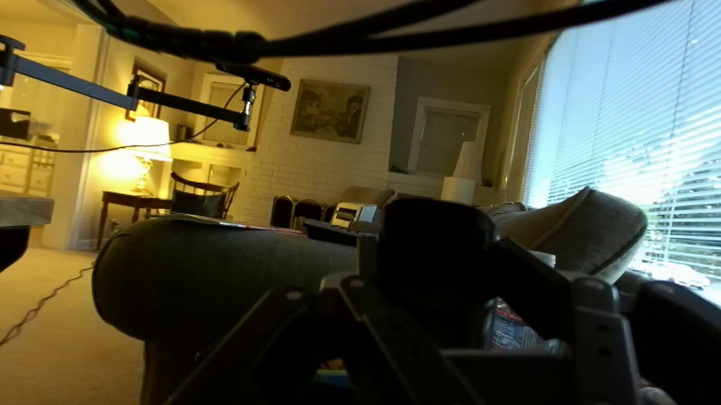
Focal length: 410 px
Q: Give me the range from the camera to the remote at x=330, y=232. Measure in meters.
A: 0.65
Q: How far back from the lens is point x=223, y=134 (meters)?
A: 4.42
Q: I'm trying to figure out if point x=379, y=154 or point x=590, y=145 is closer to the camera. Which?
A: point x=590, y=145
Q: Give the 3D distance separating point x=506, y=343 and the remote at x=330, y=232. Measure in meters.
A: 0.33
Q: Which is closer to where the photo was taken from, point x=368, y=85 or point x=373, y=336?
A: point x=373, y=336
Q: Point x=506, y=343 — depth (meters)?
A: 0.41
